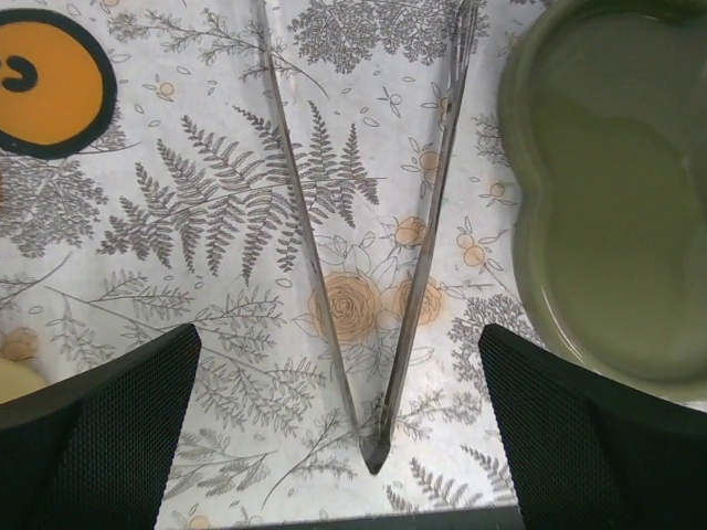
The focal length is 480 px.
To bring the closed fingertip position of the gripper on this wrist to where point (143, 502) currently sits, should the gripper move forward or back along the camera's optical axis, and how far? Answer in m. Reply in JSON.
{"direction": "back", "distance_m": 0.042}

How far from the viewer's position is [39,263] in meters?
0.252

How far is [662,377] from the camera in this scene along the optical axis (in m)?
0.268

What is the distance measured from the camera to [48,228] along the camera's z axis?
0.833 ft

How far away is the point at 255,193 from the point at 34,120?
0.127 m

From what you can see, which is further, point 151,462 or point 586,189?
point 586,189

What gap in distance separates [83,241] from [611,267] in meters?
0.298

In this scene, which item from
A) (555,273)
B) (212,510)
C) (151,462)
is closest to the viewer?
(151,462)

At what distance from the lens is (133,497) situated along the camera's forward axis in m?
0.102

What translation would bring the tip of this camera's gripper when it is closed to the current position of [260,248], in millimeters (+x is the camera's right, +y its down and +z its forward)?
(-48, -29, 115)

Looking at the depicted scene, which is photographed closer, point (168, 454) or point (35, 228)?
point (168, 454)

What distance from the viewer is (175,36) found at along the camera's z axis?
0.272 m

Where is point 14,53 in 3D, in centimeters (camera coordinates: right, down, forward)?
(-18.9, -11.8, 26.1)

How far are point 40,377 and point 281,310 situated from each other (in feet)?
0.424

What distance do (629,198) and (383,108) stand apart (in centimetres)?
15.5

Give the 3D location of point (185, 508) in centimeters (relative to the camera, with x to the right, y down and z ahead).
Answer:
(-8.9, 12.8, 24.5)

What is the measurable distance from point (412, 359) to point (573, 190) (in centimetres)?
13.7

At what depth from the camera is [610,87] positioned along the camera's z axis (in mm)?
289

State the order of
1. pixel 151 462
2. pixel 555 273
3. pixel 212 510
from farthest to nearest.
pixel 555 273
pixel 212 510
pixel 151 462

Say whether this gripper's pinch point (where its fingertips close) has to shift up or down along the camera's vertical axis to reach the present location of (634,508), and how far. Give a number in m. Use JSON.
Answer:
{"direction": "down", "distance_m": 0.017}

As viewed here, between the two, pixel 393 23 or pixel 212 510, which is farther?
pixel 393 23

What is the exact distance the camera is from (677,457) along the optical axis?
0.062m

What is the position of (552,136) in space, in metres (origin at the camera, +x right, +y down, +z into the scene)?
(0.118, -0.076, 0.281)

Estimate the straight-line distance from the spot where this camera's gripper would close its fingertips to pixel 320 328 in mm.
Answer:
115

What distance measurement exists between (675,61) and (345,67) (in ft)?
0.675

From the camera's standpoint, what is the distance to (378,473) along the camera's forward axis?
0.841 feet

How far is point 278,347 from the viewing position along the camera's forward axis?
0.259 m
